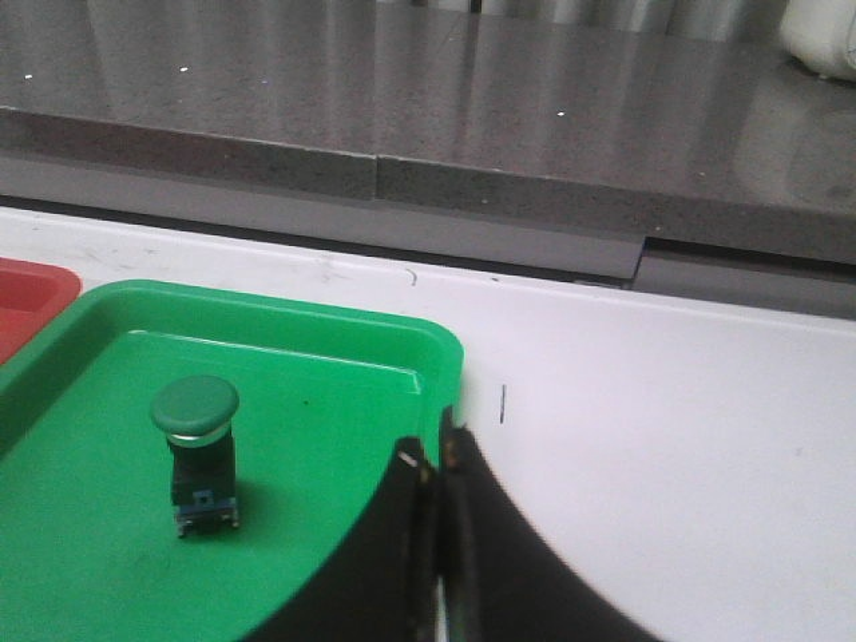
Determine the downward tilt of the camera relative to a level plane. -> 35°.
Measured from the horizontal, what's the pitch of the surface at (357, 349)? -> 71°.
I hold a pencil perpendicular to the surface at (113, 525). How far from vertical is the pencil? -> 2°.
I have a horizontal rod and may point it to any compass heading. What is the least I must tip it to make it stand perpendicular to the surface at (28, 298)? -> 23°.
